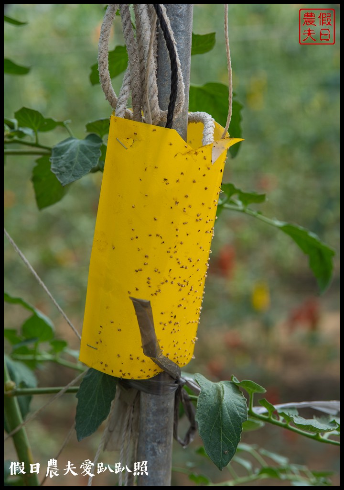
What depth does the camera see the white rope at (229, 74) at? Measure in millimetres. Approximately 604 millimetres.
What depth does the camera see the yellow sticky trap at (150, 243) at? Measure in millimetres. Approximately 596 millimetres.
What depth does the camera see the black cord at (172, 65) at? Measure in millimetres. Approximately 574 millimetres.
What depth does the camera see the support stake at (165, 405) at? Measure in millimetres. Approximately 652 millimetres.
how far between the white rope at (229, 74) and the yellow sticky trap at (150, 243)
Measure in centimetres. Approximately 16 centimetres.
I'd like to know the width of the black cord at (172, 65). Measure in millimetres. Approximately 5 millimetres.
